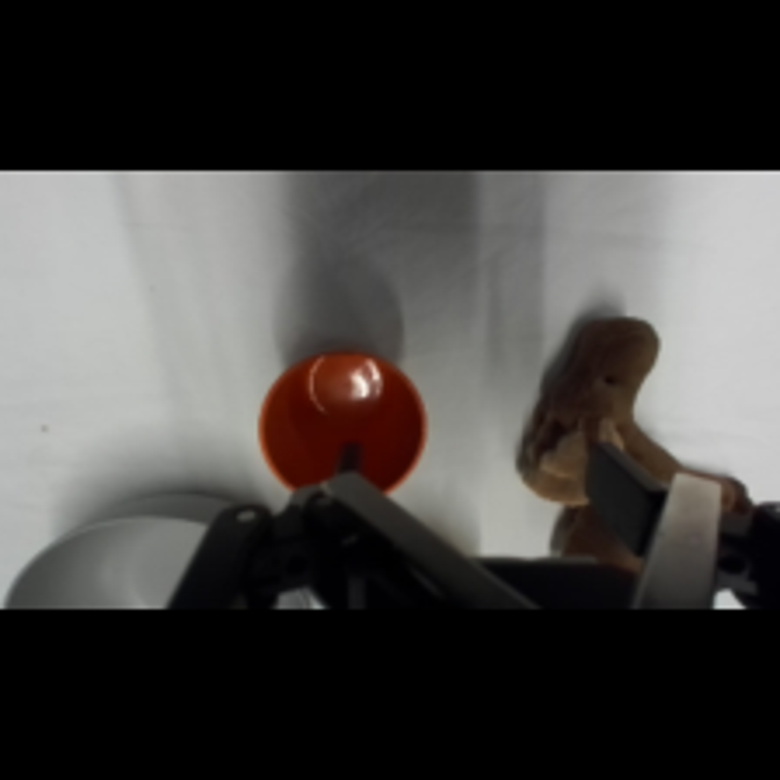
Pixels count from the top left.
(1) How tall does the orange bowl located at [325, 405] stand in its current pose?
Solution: Around 7.0 centimetres.
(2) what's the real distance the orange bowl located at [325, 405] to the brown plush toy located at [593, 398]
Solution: Around 16.4 centimetres.
